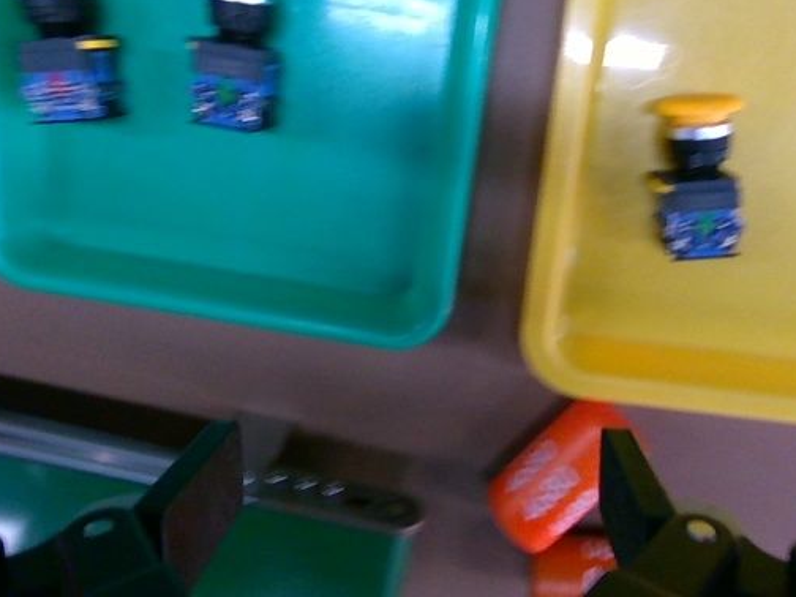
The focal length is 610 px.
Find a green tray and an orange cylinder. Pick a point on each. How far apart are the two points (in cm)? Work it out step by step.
Green tray: pixel (316, 225), depth ≈ 33.3 cm
Orange cylinder: pixel (545, 493), depth ≈ 32.8 cm
Difference across the image ≈ 19.1 cm
Depth difference = 33.3 - 32.8 = 0.5 cm
Total distance = √(difference across the image² + depth difference²) = √(19.1² + 0.5²) = 19.1 cm
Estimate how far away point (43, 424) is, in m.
0.316
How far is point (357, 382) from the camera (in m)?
0.354
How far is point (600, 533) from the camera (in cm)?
36.8
